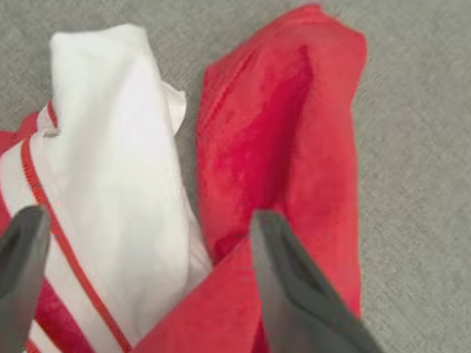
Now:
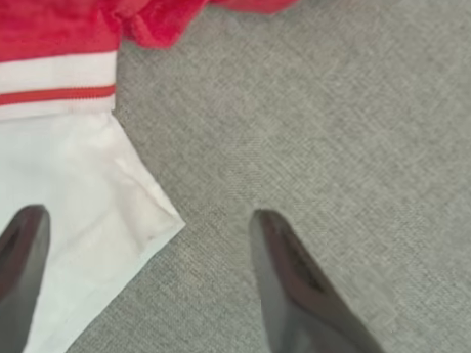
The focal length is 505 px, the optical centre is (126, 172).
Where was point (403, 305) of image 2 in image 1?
out of view
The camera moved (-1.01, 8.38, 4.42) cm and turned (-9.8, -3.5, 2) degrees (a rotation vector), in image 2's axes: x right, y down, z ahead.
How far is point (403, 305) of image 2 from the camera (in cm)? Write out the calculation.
Match in image 1: out of view, so can't triangulate
Estimated depth ≈ 17.6 cm
